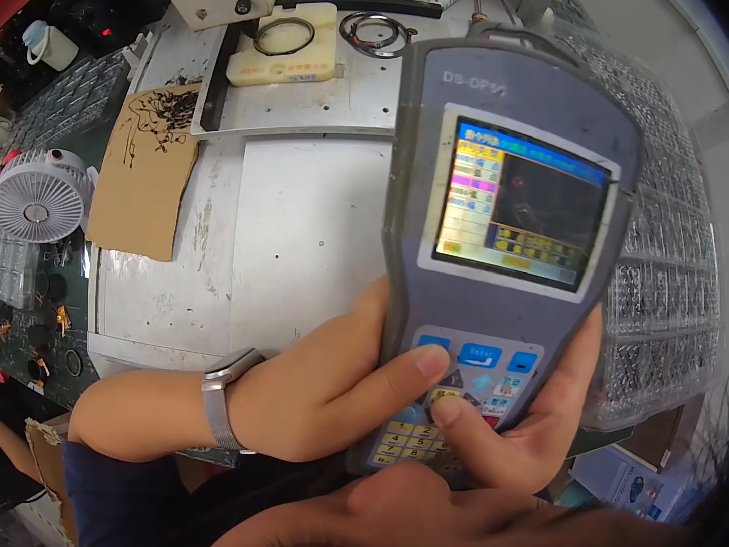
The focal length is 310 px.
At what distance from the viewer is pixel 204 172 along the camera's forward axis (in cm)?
21.5

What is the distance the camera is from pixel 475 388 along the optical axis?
131 mm

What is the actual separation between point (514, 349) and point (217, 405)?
142 mm

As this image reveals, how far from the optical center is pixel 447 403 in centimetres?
13.0

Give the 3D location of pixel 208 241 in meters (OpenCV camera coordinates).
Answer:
(-0.118, -0.025, 0.213)

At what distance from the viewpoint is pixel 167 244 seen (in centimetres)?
20.6

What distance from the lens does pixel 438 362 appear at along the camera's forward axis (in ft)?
0.39

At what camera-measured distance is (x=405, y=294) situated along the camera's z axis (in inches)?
4.63

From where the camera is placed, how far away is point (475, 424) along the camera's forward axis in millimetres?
120

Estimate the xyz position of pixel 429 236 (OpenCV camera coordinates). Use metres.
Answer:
(0.023, -0.013, 0.106)

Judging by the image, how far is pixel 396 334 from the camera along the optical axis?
0.12 m

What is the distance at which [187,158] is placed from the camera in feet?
0.68

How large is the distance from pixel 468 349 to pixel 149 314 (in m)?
0.23

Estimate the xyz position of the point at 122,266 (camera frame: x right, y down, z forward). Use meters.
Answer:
(-0.206, -0.007, 0.206)
